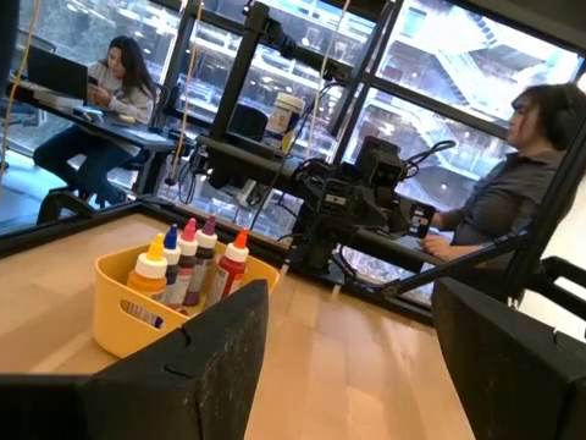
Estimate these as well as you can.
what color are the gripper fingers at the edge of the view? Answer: The gripper fingers are black.
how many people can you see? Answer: There are two people in view.
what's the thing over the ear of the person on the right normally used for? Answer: It's a pair of headphones, normally used for listening to audio.
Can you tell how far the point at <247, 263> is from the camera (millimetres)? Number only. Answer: 534
